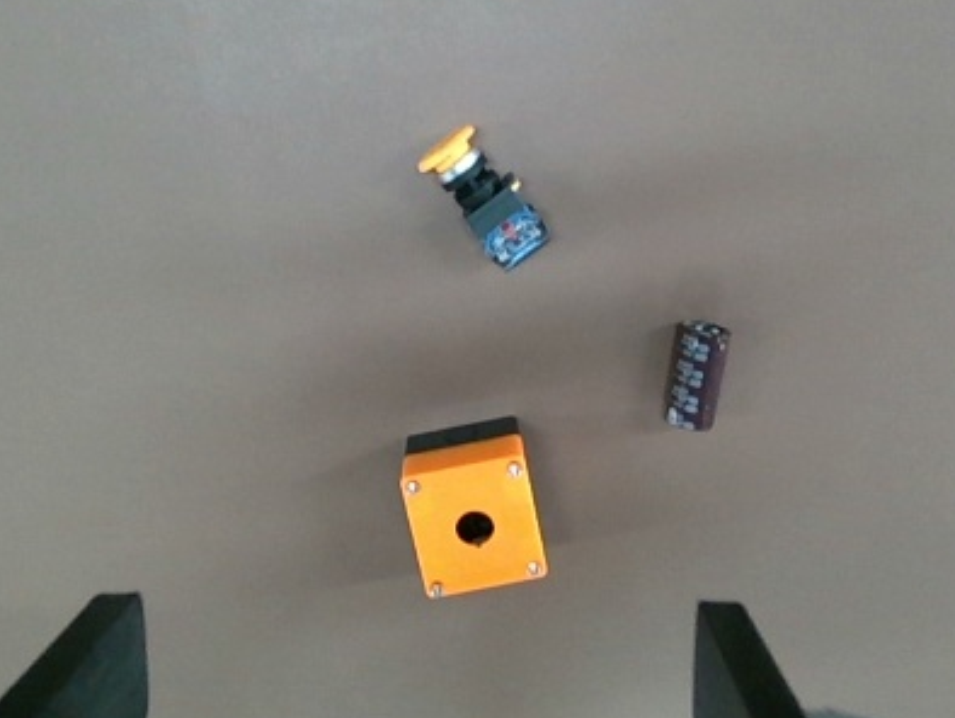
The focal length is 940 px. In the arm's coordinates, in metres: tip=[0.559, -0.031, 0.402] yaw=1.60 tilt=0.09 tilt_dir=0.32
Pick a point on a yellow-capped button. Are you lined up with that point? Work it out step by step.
Yellow-capped button: pixel (485, 197)
Going straight down, the gripper lands at: (448, 247)
Offset right in the image ≈ 0.022 m
Offset up in the image ≈ 0.032 m
Image right, in the arm's axes = (cos(yaw), sin(yaw)) = (cos(1.60), sin(1.60)) = (-0.029, 1.000)
Image up, in the arm's axes = (-sin(yaw), cos(yaw)) = (-1.000, -0.029)
Move = offset right · image right + offset up · image up = 0.022 · (-0.029, 1.000) + 0.032 · (-1.000, -0.029) = (-0.033, 0.021) m
Target = tip + move = (0.559, -0.031) + (-0.033, 0.021) = (0.526, -0.010) m
Distance to move = √((-0.033)² + 0.021²) = 0.039 m
Lined up (within 0.02 m)? 0.039 ≥ 0.02, so no
